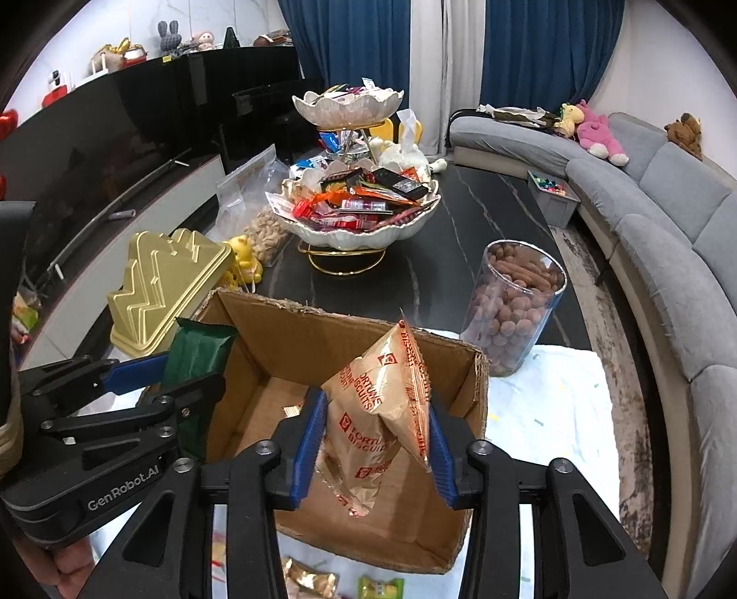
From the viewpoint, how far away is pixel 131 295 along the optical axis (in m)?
0.245

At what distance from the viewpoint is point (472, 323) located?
0.321 meters

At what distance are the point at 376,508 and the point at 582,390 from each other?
0.999ft

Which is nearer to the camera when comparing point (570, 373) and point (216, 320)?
point (216, 320)

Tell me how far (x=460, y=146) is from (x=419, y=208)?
1.450 metres

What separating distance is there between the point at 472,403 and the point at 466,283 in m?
0.313

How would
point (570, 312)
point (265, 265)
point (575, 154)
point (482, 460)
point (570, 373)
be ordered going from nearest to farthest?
point (482, 460) < point (570, 373) < point (570, 312) < point (265, 265) < point (575, 154)

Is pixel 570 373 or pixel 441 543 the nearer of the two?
pixel 441 543

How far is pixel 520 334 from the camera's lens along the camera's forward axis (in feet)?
0.913

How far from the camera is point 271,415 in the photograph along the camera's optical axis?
0.982 feet

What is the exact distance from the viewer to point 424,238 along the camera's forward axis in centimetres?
53.6

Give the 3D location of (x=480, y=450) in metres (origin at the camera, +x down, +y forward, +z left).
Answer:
(0.039, 0.072, -0.031)

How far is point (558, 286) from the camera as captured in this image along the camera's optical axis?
0.260 m

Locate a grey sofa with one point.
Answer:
[667, 221]

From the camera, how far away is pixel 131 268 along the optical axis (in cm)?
24.5

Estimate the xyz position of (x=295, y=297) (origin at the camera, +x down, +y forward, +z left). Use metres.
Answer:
(-0.031, 0.441, 0.124)

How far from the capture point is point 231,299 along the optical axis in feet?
0.761

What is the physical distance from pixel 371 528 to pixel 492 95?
266.9 centimetres
